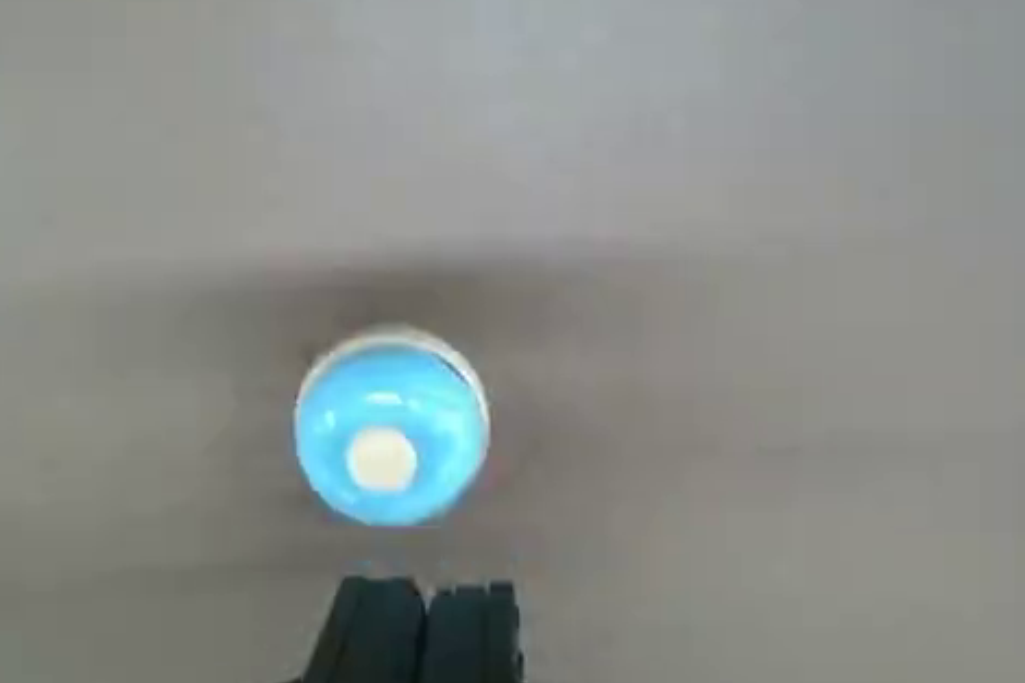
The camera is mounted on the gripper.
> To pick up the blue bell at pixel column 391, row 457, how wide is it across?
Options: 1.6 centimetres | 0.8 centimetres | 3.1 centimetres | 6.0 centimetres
6.0 centimetres
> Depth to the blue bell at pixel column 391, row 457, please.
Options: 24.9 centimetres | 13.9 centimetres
24.9 centimetres
